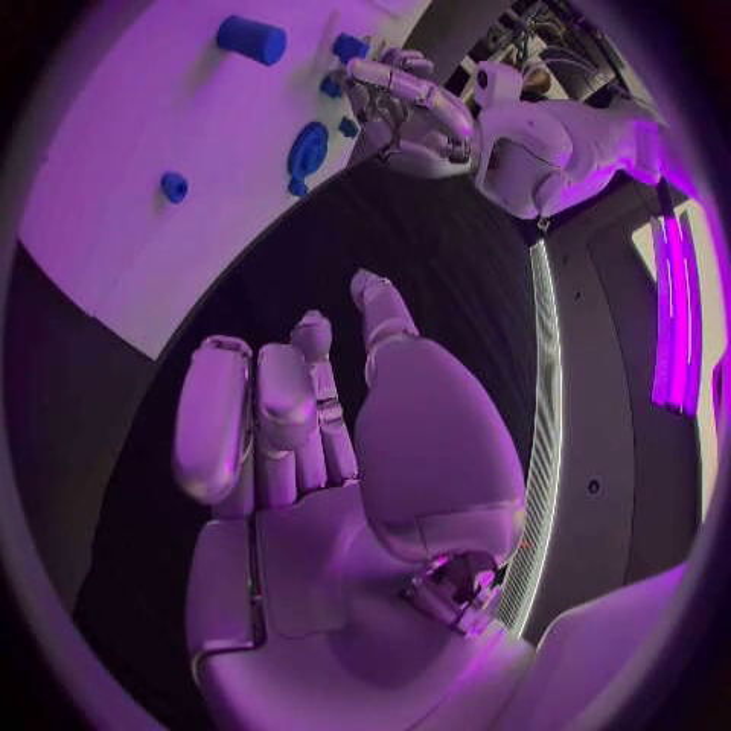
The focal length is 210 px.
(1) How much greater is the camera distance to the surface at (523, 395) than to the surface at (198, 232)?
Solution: 100.6 centimeters
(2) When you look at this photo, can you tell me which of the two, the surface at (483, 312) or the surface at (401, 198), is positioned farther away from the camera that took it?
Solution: the surface at (483, 312)
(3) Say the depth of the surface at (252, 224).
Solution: 19.9 centimeters
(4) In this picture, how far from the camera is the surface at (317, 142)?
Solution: 17.2 centimeters
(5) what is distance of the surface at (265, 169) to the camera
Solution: 15.5 centimeters
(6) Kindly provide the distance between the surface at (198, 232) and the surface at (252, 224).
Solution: 8.2 centimeters
